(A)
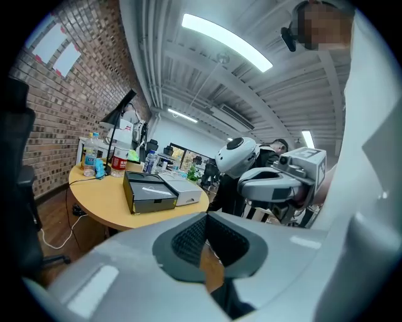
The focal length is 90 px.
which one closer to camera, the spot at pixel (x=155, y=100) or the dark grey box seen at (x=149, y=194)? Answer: dark grey box seen at (x=149, y=194)
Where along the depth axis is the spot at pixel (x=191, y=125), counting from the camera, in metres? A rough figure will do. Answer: 3.9
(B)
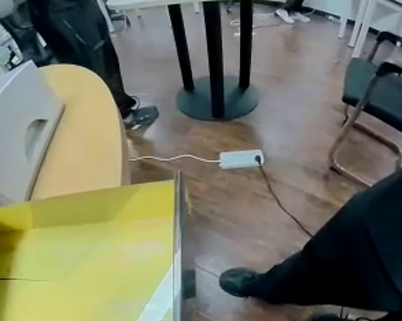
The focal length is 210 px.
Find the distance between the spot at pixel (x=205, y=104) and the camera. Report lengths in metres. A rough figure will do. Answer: 1.4
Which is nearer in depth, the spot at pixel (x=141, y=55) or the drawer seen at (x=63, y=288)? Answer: drawer seen at (x=63, y=288)
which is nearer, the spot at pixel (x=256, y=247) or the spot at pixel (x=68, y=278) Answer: spot at pixel (x=68, y=278)
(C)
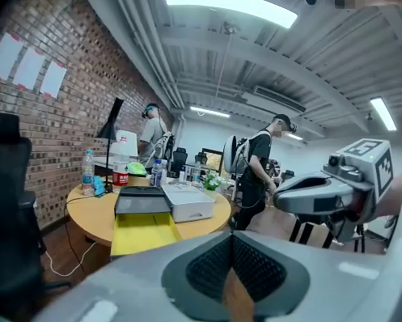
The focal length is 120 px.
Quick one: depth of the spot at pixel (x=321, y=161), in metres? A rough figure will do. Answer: 2.6
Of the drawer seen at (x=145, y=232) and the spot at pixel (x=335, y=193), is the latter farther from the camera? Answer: No
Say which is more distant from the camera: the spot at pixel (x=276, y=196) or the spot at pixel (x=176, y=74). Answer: spot at pixel (x=176, y=74)
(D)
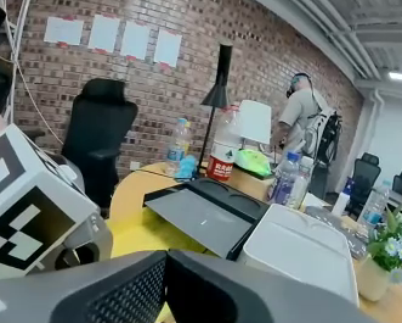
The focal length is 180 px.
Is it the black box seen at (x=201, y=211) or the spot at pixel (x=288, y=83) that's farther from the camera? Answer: spot at pixel (x=288, y=83)
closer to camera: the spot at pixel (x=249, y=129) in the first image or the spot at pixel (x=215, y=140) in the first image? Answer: spot at pixel (x=249, y=129) in the first image
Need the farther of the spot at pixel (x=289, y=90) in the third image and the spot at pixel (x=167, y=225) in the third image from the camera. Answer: spot at pixel (x=289, y=90) in the third image
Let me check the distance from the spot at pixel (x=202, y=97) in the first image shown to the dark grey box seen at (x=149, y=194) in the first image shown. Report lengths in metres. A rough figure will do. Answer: 3.0
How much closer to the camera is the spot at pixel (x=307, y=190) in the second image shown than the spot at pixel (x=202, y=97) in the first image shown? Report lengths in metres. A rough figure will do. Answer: 1.5
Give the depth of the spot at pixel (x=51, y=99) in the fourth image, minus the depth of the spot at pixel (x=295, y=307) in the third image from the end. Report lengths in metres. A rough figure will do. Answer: 0.5
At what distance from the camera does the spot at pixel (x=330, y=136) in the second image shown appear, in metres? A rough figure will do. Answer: 1.3
